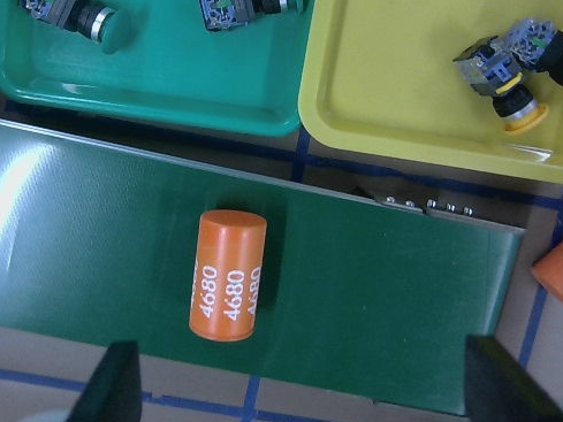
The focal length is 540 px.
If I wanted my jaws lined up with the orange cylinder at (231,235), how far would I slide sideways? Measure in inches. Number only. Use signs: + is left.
1.2
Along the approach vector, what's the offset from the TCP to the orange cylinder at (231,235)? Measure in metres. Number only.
0.197
